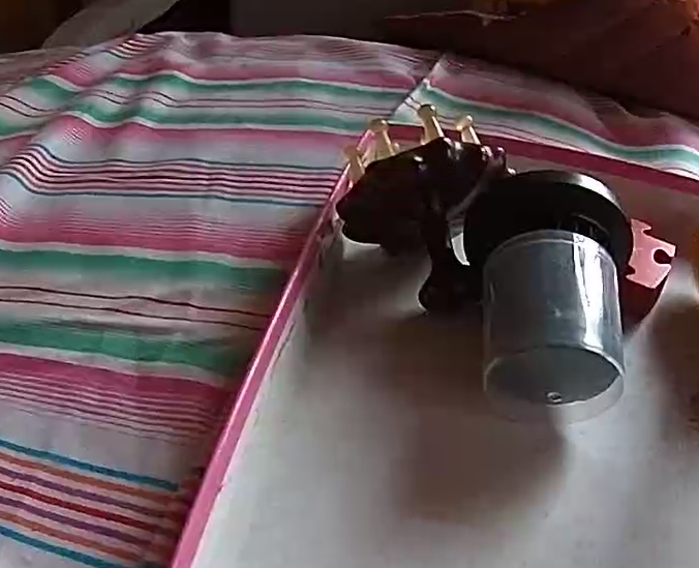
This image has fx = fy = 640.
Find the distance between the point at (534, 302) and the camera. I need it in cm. about 17.4 centimeters
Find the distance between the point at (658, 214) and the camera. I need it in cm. about 26.5 centimeters
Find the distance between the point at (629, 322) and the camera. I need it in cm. about 22.5 centimeters
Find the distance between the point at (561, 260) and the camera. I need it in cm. about 18.1 centimeters
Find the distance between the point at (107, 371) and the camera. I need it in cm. about 21.9 centimeters
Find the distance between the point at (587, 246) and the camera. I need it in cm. about 18.4 centimeters
